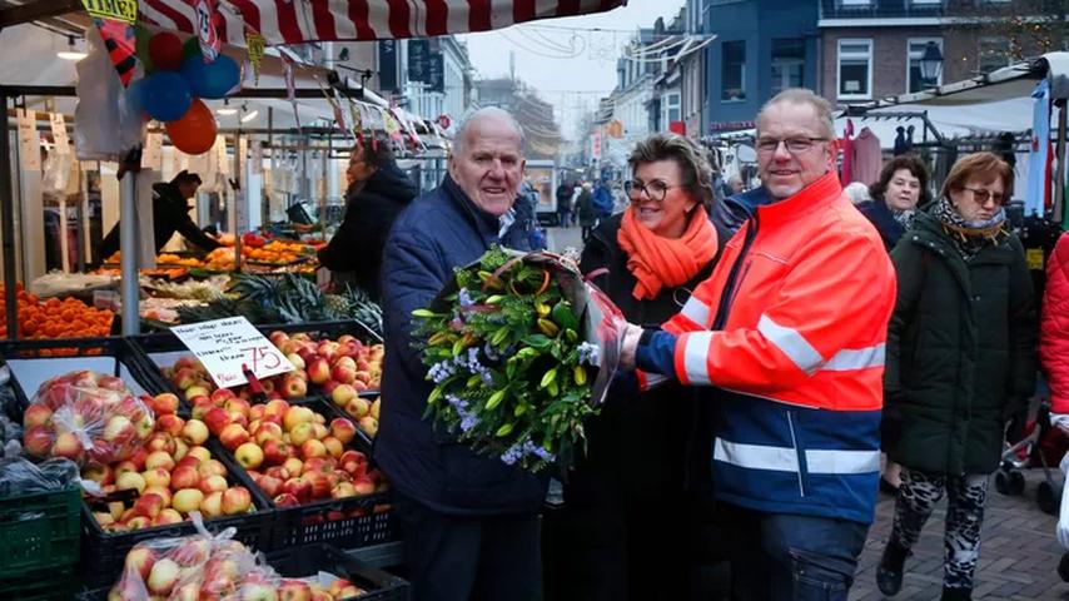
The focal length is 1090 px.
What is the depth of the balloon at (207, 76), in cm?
483.2
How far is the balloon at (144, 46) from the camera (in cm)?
462.1
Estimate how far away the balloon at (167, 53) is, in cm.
462.9
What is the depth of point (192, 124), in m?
5.48
